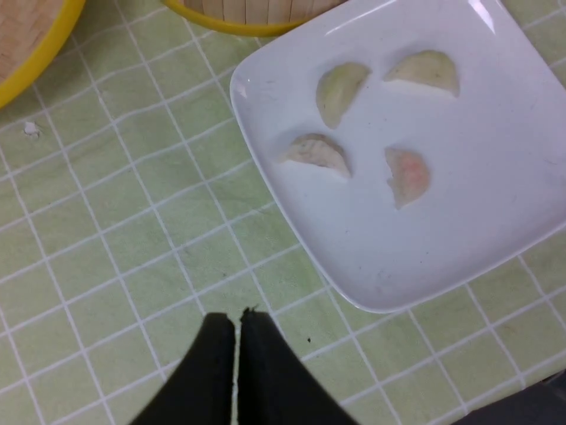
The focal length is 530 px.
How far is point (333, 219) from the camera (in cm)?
41.4
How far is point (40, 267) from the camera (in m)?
0.424
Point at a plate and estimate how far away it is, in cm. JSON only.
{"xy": [434, 254], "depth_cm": 40.6}
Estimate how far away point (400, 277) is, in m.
0.402
